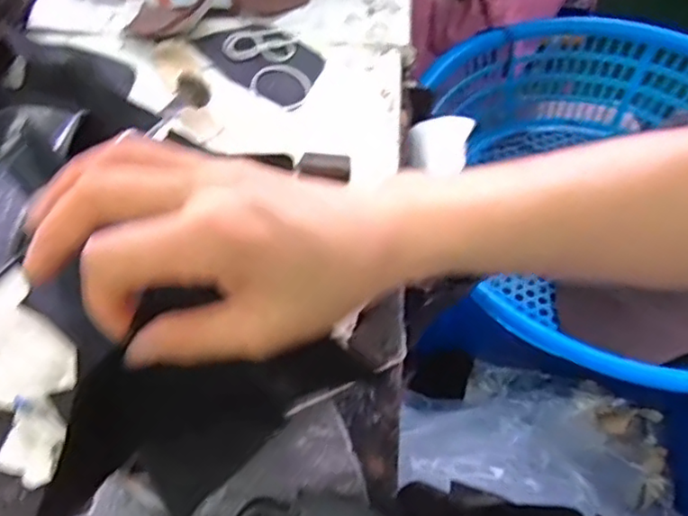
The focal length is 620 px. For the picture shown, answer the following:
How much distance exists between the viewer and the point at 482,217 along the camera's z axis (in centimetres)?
27.1

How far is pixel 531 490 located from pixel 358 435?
455 mm

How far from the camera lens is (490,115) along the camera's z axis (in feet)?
3.090

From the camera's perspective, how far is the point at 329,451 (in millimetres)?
330

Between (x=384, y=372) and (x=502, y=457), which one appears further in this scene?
(x=502, y=457)

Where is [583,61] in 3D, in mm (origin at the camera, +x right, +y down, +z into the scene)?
(339, -280, 919)

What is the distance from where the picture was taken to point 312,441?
0.334m

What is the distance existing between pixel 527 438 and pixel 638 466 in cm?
15.7

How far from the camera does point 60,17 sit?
24.22 inches

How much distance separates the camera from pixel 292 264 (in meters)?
0.236

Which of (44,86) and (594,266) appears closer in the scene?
(594,266)

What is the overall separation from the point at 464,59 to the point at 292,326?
27.63 inches

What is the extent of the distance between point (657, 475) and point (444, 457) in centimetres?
26.6

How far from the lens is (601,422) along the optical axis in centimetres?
85.9

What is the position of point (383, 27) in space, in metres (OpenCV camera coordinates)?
(0.037, -0.221, 0.601)

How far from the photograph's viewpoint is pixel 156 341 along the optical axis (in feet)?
0.810

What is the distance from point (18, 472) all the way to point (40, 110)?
267 mm

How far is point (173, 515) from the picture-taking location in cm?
30.3

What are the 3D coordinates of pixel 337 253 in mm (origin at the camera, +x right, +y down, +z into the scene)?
(-3, -2, 243)

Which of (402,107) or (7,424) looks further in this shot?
(402,107)

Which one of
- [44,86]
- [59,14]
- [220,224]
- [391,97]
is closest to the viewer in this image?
[220,224]

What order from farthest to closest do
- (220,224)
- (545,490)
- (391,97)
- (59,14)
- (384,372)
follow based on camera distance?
(545,490)
(59,14)
(391,97)
(384,372)
(220,224)
